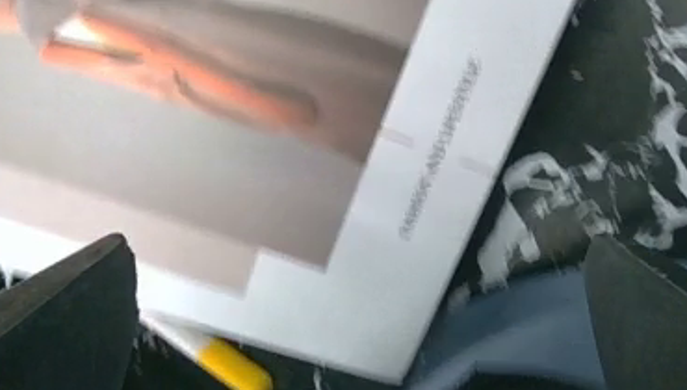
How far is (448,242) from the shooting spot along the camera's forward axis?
0.235 metres

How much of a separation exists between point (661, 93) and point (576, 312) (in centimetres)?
8.4

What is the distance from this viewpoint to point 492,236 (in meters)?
0.278

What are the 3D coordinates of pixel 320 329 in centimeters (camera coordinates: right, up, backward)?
(-0.7, -4.1, -24.9)

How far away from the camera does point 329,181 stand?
9.02 inches

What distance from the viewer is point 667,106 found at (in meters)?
0.244

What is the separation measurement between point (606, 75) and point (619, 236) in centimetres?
5.2

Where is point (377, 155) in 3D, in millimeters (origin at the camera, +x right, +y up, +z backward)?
(10, 11, -225)

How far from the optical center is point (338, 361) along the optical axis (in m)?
0.254

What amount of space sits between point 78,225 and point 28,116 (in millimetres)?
35

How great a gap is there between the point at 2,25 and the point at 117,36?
0.031 m

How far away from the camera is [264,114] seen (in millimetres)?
222

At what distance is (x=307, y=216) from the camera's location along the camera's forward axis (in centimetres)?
23.4

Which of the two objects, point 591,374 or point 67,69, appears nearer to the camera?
point 591,374

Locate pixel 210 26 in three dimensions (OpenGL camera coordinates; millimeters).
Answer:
(-35, 45, -214)

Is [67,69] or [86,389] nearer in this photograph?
[86,389]

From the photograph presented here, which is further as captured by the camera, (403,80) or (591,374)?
(403,80)

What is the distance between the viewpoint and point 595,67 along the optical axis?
25.3cm

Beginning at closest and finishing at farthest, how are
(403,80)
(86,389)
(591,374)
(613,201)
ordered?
(86,389) < (591,374) < (403,80) < (613,201)

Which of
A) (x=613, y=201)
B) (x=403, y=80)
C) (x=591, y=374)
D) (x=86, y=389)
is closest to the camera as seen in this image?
(x=86, y=389)

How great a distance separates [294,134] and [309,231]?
0.097 ft

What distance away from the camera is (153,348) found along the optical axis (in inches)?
14.01

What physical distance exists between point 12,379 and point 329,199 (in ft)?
0.455
